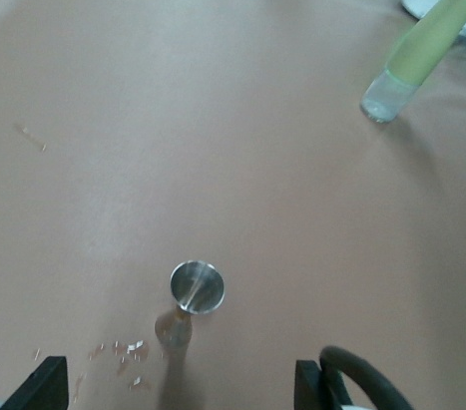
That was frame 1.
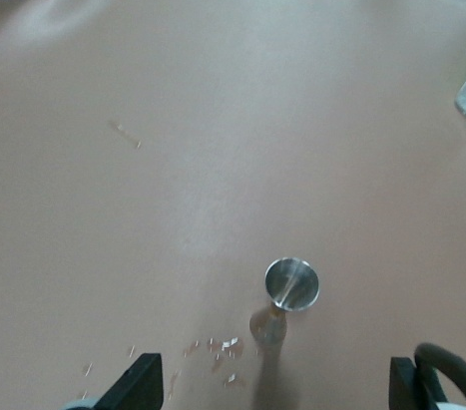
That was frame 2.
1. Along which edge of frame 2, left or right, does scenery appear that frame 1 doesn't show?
Left.
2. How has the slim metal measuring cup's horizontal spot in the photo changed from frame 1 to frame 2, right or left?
Right.
